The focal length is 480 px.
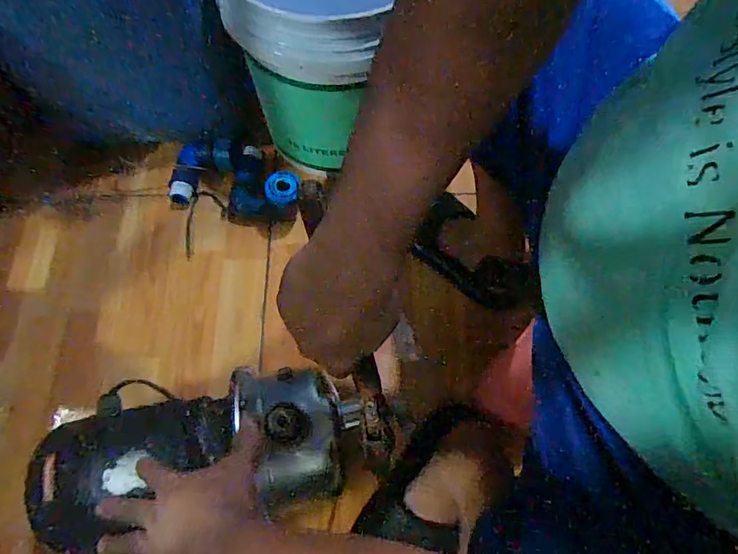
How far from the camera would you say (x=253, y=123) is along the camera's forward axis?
0.801 metres

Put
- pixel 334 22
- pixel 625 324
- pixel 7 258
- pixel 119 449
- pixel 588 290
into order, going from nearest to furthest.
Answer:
pixel 625 324
pixel 588 290
pixel 119 449
pixel 334 22
pixel 7 258

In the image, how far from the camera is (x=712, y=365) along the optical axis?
0.213 m

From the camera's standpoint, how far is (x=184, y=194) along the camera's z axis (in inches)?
30.99

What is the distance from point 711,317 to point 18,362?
793 mm

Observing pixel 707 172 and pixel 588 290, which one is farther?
pixel 588 290

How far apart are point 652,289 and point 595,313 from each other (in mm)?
41

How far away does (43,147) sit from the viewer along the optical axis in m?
0.725

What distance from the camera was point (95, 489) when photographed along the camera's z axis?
18.06 inches

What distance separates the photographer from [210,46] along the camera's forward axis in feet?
2.328

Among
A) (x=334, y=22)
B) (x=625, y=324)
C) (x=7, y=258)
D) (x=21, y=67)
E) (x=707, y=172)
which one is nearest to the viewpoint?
(x=707, y=172)

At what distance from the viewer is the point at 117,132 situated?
0.757 m

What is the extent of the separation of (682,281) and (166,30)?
70.6cm

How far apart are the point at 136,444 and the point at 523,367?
41.2cm

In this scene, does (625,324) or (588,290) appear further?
(588,290)

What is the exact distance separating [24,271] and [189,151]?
30.4 cm

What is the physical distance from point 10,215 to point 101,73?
257 millimetres

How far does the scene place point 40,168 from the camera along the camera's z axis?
0.734m

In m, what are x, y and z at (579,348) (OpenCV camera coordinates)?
(0.130, 0.044, 0.297)

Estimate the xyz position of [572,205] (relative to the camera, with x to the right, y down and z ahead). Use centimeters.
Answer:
(12.7, -4.4, 30.1)

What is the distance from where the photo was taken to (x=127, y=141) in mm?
770

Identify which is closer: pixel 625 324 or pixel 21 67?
pixel 625 324

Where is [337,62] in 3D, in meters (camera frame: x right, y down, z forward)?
(-0.038, -0.258, 0.581)
